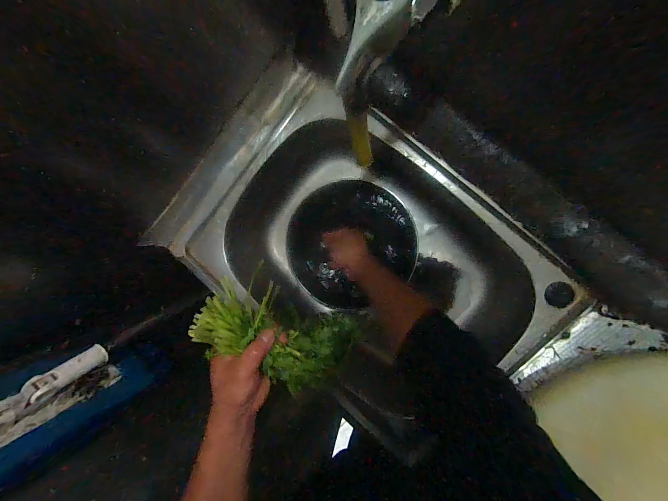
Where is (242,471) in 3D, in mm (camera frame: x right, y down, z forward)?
(-111, 267, 351)

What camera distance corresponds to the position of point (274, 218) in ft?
2.24

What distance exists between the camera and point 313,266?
59.8 cm

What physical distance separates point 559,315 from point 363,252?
331 millimetres

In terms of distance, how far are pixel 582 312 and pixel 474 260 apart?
20.3 centimetres

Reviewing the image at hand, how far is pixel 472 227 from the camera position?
601 millimetres

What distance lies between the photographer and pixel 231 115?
18.63 inches

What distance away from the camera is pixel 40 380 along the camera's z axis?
0.39 metres

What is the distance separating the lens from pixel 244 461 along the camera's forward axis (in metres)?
0.36

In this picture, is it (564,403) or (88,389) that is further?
(88,389)

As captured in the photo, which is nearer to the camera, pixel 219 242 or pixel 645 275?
pixel 645 275

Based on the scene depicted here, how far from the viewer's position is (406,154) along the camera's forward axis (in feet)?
1.55

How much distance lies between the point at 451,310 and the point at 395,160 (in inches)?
13.54

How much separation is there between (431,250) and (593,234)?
0.28m

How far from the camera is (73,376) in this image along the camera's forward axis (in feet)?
1.34

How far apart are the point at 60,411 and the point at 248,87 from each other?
1.836 feet

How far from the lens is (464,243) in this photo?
0.61m

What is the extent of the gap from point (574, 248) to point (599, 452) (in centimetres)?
27.4

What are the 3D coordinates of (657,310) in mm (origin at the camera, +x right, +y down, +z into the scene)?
(417, 76, 374)

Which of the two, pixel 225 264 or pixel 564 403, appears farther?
pixel 225 264

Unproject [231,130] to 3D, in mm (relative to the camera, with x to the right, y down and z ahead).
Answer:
(-172, -202, 485)
